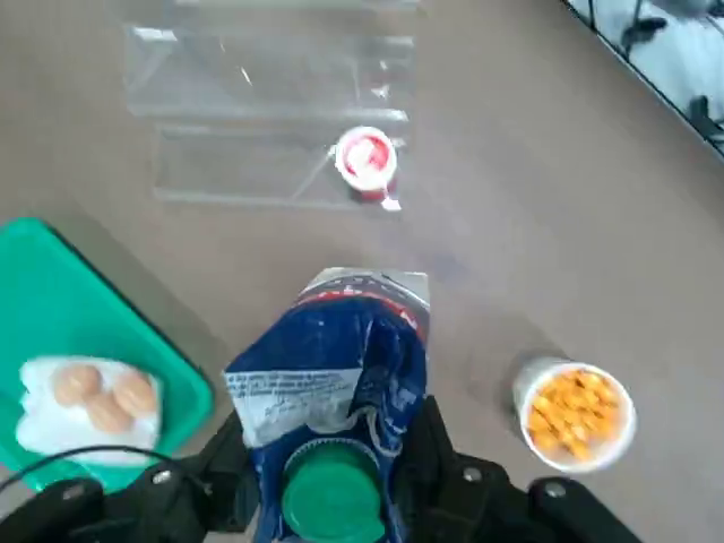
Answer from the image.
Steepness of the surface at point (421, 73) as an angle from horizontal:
0 degrees
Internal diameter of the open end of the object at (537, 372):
11.0 centimetres
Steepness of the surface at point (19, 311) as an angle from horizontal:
3 degrees
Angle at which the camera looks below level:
84 degrees
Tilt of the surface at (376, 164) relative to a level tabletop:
7 degrees
